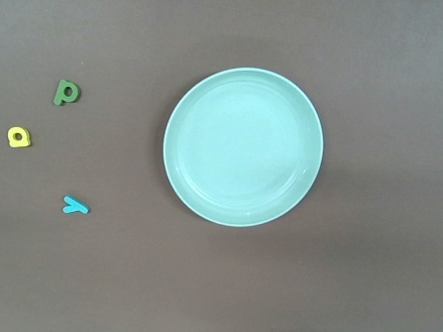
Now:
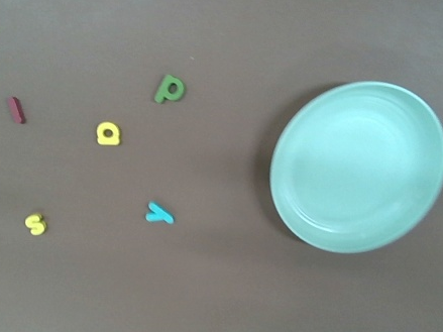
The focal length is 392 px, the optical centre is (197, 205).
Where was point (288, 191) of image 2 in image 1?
[185, 174]
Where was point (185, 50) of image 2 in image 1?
[74, 57]
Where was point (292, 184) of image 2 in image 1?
[188, 167]
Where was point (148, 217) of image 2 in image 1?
[65, 209]
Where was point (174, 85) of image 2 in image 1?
[69, 88]
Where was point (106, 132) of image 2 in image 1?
[16, 136]
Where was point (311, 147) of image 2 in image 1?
[200, 133]
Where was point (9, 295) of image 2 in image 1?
out of view
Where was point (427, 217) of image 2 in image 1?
[321, 188]
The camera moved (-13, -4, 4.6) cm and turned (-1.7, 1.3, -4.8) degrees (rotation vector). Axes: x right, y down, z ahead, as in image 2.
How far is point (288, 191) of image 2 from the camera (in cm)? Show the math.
Match in image 1: (185, 174)
Lens distortion: small
With the camera's turn undone = (185, 174) rotated by (1.7, -1.3, 4.8) degrees = (179, 161)
Disparity in x = 179 - 288 = -109 px
Pixels from centre = 179 - 197 = -18 px
Depth = (focal length * move right - pixels from centre * move ahead) / disparity = (392 * (-13) - (-18) * 4.6) / (-109) = (-5096 - (-82.8)) / (-109) = -5013.2 / (-109) = 46.0 cm
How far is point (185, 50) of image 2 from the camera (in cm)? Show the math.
Match in image 1: (74, 57)
Lens distortion: small
With the camera's turn undone = (74, 57) rotated by (1.7, -1.3, 4.8) degrees = (76, 32)
Disparity in x = 76 - 185 = -109 px
Pixels from centre = 76 - 197 = -121 px
Depth = (focal length * move right - pixels from centre * move ahead) / disparity = (392 * (-13) - (-121) * 4.6) / (-109) = (-5096 - (-556.6)) / (-109) = -4539.4 / (-109) = 41.6 cm
